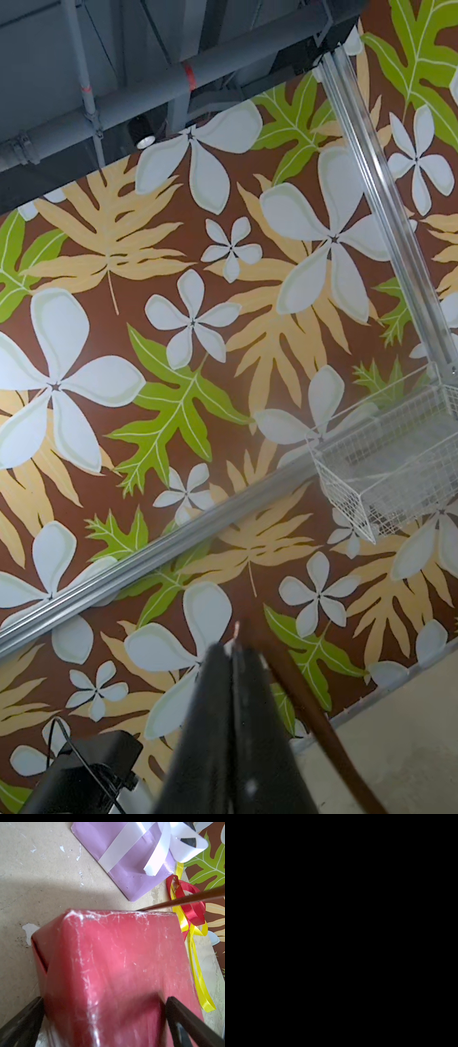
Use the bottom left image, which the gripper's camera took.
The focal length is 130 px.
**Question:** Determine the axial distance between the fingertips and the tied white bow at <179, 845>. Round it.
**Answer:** ~5in.

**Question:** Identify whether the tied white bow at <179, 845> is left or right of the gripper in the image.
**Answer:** Right.

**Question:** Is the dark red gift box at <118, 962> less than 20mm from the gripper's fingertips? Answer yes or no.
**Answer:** No.

